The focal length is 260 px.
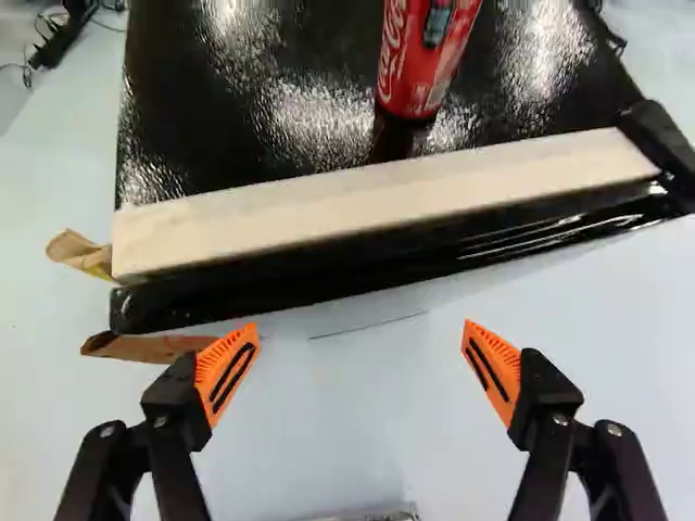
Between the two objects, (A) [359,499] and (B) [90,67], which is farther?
(B) [90,67]

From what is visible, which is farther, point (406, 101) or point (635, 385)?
point (635, 385)

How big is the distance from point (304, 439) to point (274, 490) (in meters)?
0.170

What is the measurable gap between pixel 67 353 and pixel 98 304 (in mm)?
190

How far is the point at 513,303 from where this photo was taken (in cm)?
99.2

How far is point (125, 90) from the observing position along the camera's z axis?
22.1 centimetres

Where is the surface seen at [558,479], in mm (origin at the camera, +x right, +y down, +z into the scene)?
(67, 69, 84)

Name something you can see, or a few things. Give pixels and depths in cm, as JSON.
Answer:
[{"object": "red drink can", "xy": [422, 60], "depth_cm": 17.1}, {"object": "pale strip", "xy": [380, 200], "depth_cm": 19.4}]

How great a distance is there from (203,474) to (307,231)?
1030 millimetres

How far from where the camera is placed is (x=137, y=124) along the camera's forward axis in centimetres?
21.2

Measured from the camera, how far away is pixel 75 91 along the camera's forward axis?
1179 mm

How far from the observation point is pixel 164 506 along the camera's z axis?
3.02 inches

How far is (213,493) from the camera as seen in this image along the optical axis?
0.800 meters

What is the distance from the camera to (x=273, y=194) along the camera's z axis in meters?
0.193

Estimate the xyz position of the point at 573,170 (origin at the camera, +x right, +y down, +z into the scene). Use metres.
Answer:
(0.174, -0.082, 0.208)

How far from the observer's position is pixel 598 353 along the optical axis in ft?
3.131

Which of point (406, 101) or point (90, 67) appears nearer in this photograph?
point (406, 101)

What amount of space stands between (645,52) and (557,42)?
84.11 inches
